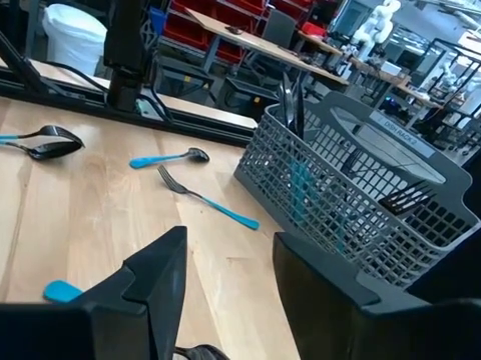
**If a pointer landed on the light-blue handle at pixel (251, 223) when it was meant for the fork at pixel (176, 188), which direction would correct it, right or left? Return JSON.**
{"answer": "left"}

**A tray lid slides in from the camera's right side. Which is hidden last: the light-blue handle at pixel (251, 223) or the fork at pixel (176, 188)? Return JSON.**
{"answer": "the fork"}

